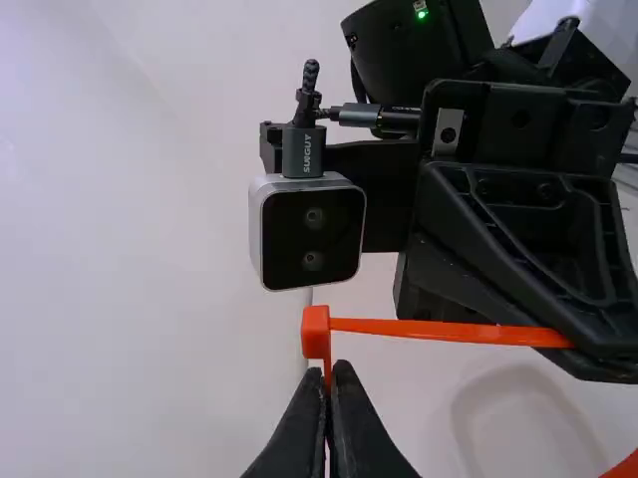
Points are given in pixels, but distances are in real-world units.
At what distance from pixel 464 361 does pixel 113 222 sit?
563 millimetres

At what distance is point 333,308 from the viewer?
0.934m

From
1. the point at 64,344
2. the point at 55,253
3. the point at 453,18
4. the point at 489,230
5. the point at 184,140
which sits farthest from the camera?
the point at 184,140

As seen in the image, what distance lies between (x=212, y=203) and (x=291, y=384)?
0.419 metres

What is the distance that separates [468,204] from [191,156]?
0.864 meters

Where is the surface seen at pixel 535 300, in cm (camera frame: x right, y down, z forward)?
(5.1, 1.4, 9.5)

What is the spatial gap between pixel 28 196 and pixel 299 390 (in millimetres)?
540

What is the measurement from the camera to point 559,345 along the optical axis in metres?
0.088

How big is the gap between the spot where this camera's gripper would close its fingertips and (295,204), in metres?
0.068

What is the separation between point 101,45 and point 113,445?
2.570ft

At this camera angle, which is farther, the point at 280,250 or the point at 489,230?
the point at 280,250

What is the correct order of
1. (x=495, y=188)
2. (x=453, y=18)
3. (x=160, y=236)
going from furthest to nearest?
1. (x=160, y=236)
2. (x=453, y=18)
3. (x=495, y=188)

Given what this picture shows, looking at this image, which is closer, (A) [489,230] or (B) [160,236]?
(A) [489,230]

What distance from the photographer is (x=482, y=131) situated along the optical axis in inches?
5.64

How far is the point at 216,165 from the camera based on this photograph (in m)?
0.943

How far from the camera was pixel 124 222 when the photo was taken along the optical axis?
1.931ft

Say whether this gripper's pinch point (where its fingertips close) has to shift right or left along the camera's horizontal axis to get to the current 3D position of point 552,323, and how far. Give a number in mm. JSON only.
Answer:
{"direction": "right", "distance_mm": 52}

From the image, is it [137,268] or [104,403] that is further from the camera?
[137,268]

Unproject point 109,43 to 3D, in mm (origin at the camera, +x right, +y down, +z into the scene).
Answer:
(-469, -429, 827)

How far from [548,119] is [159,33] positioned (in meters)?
0.897

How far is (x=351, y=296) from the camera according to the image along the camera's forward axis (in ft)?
3.037

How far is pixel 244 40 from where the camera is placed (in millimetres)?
817

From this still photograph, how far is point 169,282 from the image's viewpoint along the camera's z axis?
60.5 centimetres

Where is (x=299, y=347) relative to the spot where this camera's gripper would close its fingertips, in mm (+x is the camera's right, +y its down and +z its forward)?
(-62, 193, 753)

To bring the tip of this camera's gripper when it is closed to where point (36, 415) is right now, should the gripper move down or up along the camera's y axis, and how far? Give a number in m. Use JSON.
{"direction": "down", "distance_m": 0.124}

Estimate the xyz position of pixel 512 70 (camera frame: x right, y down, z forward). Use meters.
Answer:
(0.104, -0.097, 0.217)

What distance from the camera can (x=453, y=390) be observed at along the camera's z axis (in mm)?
557
